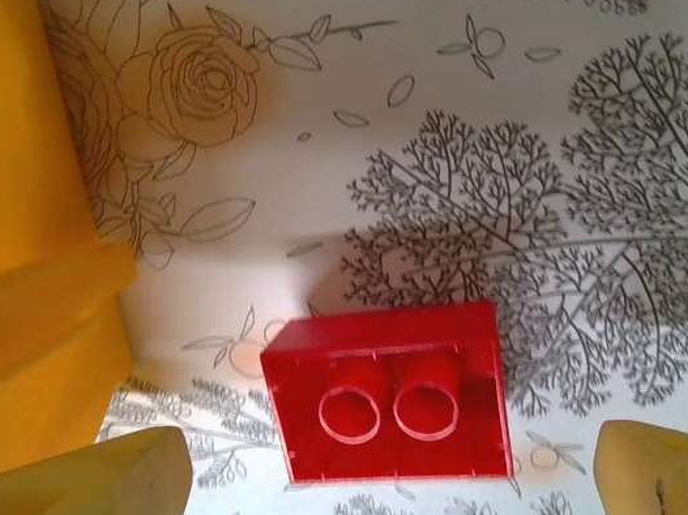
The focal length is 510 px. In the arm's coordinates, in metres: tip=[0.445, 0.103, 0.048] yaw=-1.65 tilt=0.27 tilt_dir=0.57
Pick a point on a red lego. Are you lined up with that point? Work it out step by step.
Red lego: at (387, 394)
Spot straight below the gripper: (399, 422)
Error right in the picture ~ -0.003 m
Error up in the picture ~ 0.004 m
Picture right, in the arm's axes = (cos(yaw), sin(yaw)) = (cos(-1.65), sin(-1.65)) = (-0.079, -0.997)
Picture up, in the arm's axes = (-sin(yaw), cos(yaw)) = (0.997, -0.079)
Move = error right * picture right + error up * picture up = -0.003 * (-0.079, -0.997) + 0.004 * (0.997, -0.079) = (0.004, 0.003) m
New position = tip + move = (0.445, 0.103) + (0.004, 0.003) = (0.449, 0.106) m
Distance to move = sqrt(0.004**2 + 0.003**2) = 0.005 m
Lined up (within 0.02 m)? 0.005 < 0.02, so yes
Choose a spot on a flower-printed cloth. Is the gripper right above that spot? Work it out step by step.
Flower-printed cloth: at (548, 129)
Spot straight below the gripper: (399, 422)
Error right in the picture ~ 0.029 m
Error up in the picture ~ 0.057 m
Picture right, in the arm's axes = (cos(yaw), sin(yaw)) = (cos(-1.65), sin(-1.65)) = (-0.079, -0.997)
Picture up, in the arm's axes = (-sin(yaw), cos(yaw)) = (0.997, -0.079)
Move = error right * picture right + error up * picture up = 0.029 * (-0.079, -0.997) + 0.057 * (0.997, -0.079) = (0.055, -0.033) m
New position = tip + move = (0.445, 0.103) + (0.055, -0.033) = (0.500, 0.070) m
Distance to move = sqrt(0.055**2 + (-0.033)**2) = 0.064 m
Lined up (within 0.02 m)? 0.064 >= 0.02, so no
